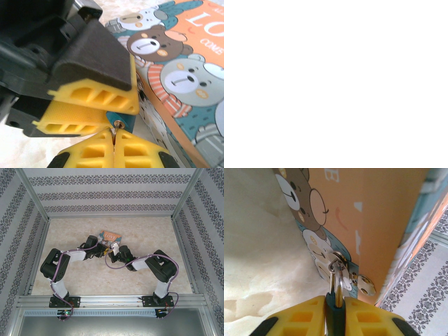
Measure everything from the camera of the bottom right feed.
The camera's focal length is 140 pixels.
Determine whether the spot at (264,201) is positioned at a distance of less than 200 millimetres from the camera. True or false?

true

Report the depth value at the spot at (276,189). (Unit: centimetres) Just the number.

7.7

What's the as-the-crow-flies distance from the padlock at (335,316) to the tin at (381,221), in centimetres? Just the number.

5.4

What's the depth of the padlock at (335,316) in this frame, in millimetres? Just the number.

72

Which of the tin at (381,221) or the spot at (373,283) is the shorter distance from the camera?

tin at (381,221)

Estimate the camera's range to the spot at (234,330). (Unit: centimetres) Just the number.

10.8

